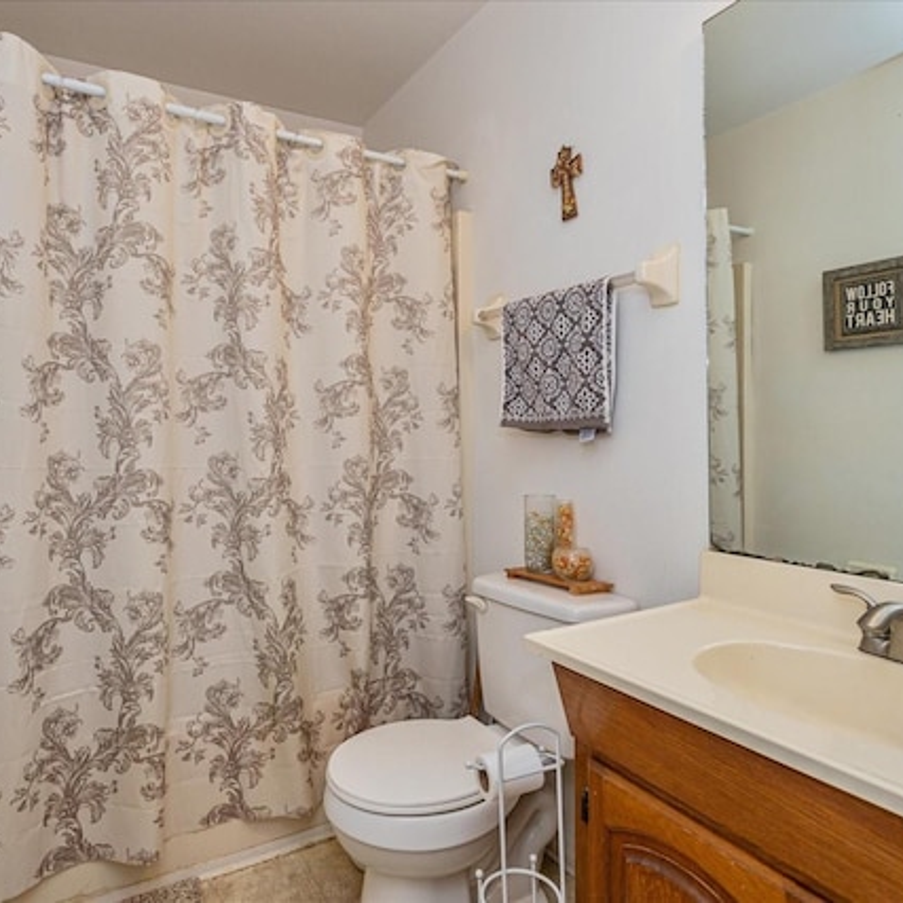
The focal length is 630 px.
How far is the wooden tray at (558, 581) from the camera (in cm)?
147.5
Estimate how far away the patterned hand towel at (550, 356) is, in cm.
152.1
